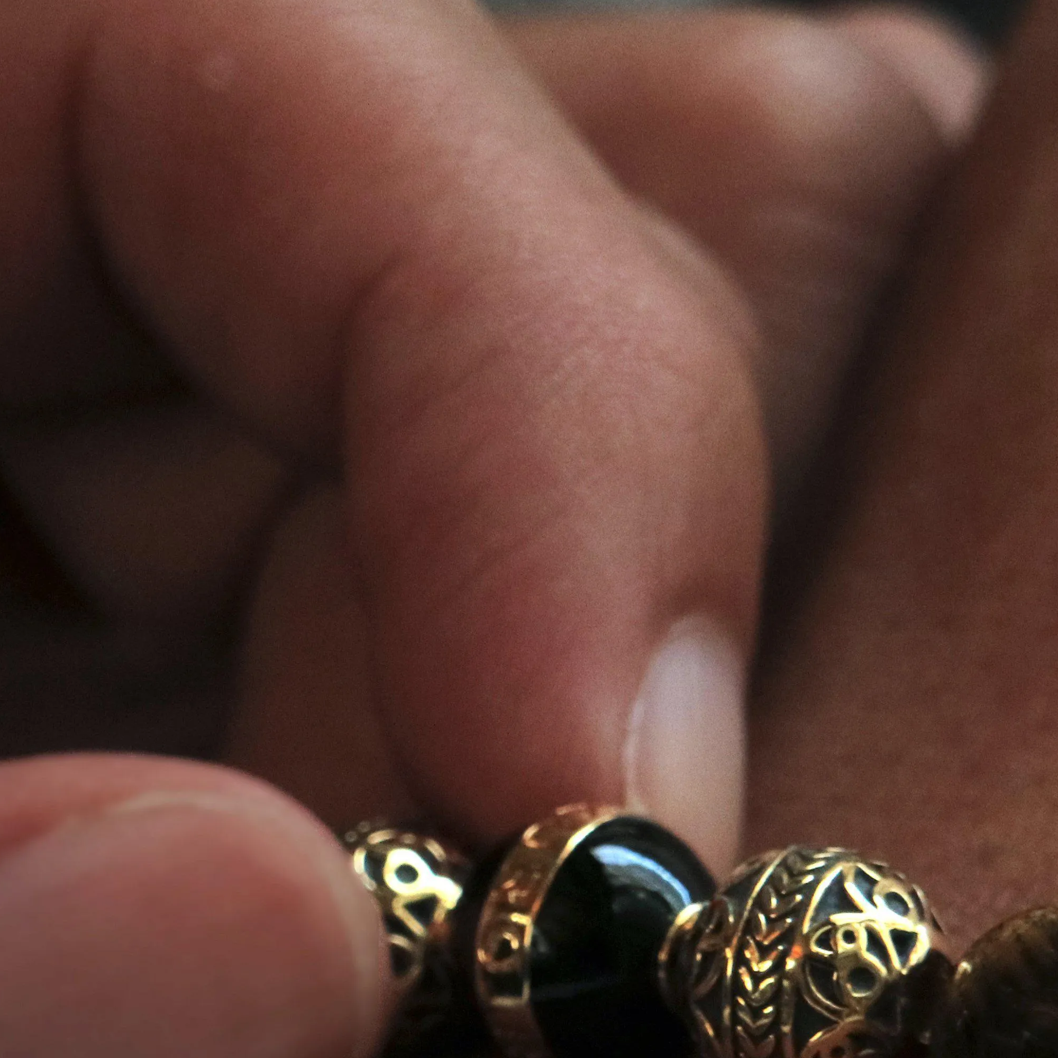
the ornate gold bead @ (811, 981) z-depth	14.1 cm.
